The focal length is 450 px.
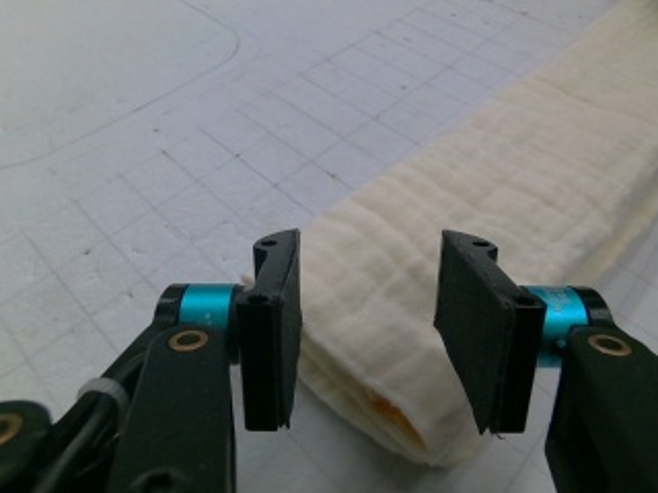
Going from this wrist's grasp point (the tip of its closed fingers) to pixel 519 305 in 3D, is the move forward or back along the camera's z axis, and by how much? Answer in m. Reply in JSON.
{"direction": "back", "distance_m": 0.043}

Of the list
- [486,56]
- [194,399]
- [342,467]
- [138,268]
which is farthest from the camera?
[486,56]

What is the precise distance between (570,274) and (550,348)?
6.5cm

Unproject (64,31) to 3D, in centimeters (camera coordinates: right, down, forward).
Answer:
(-14.2, -11.6, 23.8)

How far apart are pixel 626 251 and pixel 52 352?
0.633 feet

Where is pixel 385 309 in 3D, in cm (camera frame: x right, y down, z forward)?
(1.4, 1.5, 11.1)

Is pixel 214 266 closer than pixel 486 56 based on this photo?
Yes

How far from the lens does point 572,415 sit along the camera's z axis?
67 millimetres

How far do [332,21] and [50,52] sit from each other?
14.9cm

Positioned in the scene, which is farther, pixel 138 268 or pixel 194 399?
pixel 138 268

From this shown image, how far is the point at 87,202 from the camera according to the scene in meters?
0.167

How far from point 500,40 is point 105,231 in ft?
0.730

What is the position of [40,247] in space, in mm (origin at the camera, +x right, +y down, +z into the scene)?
(-100, 0, 154)

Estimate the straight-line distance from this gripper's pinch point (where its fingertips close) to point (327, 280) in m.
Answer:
0.011

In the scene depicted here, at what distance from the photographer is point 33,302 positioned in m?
0.141

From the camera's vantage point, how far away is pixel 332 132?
0.194 metres

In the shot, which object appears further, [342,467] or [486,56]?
[486,56]

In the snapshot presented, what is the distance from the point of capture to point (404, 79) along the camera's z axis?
0.220m

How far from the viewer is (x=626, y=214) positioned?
0.521 ft

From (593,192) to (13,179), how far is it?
216 mm

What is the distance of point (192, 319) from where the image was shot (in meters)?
0.078

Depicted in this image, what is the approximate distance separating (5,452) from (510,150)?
174 mm

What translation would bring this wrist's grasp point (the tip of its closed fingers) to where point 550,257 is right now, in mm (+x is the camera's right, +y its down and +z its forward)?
(56, -4, 18)

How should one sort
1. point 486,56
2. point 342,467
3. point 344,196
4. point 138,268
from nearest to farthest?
point 342,467
point 138,268
point 344,196
point 486,56

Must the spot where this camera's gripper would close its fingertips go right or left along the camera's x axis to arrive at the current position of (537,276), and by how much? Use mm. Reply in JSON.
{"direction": "right", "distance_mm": 50}

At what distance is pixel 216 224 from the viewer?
0.162 meters

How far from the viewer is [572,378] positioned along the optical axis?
0.067m
